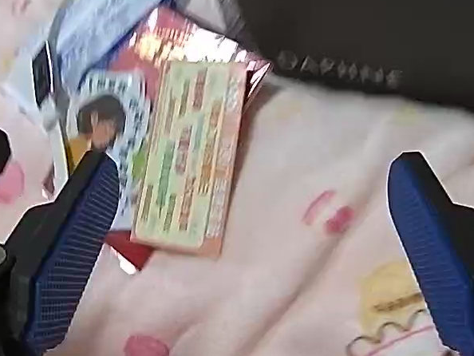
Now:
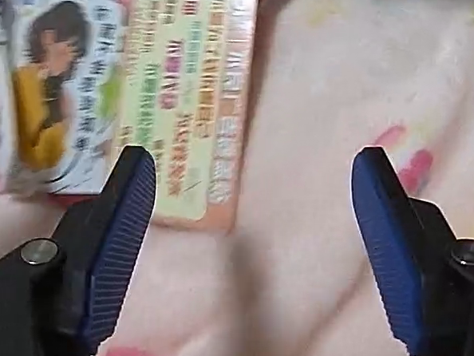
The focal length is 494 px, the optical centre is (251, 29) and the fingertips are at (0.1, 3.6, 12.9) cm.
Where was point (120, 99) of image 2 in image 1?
[146, 166]
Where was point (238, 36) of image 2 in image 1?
[229, 126]
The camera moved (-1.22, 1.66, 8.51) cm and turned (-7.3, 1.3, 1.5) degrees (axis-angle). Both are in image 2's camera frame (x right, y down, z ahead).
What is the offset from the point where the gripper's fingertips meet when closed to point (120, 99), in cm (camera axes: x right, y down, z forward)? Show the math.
Same point in image 1: (146, 166)
Lens distortion: too large to triangulate
Depth by eye ≈ 18.8 cm
Right of the camera ≈ -5.1 cm
Down from the camera ≈ 2.8 cm
Offset = (right, down, depth) - fingertips = (-5.1, 2.8, 18.8) - (0.1, 3.6, 12.9) = (-5.2, -0.8, 5.9) cm
If I closed now, would that point be between the fingertips? no
